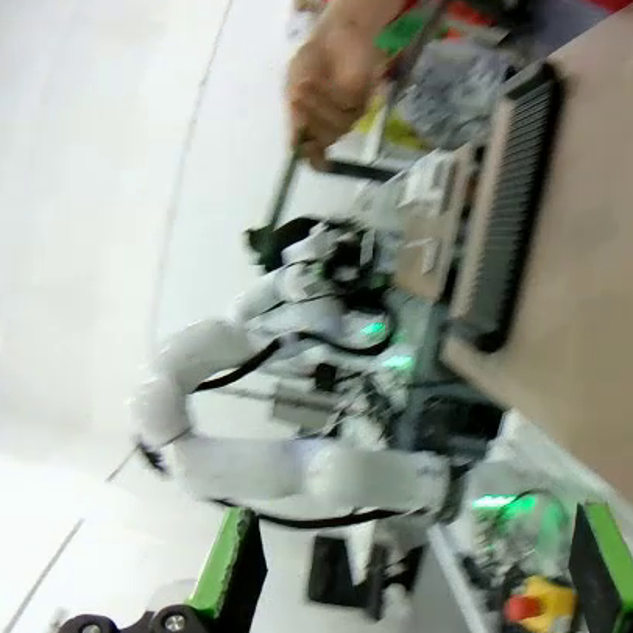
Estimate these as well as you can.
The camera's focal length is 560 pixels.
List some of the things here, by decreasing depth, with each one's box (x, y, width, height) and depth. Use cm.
clear plastic bag: [396, 41, 119, 109], 244.9 cm
red emergency stop button: [504, 596, 39, 26], 74.3 cm

